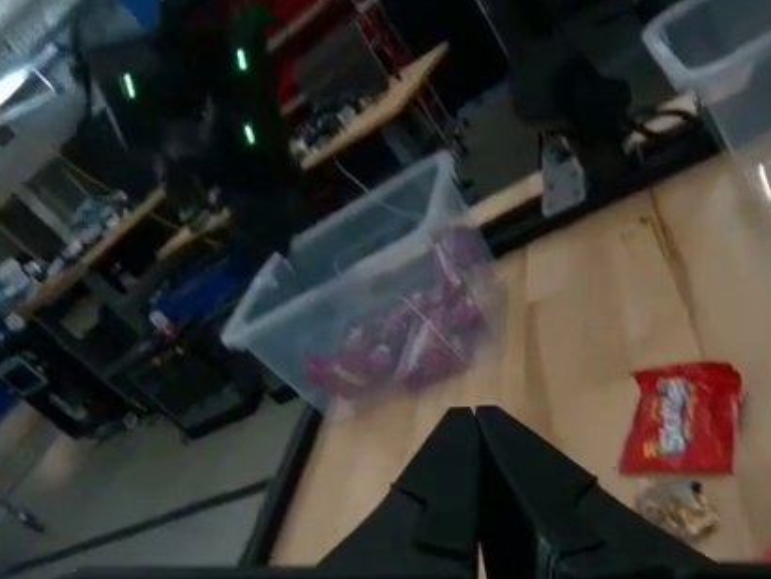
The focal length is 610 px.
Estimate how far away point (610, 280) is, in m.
0.545
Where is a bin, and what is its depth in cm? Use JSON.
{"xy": [365, 311], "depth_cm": 54.9}
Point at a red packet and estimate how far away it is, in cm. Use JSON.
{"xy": [691, 392], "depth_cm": 38.0}
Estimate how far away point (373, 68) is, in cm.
314.2
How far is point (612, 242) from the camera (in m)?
0.587
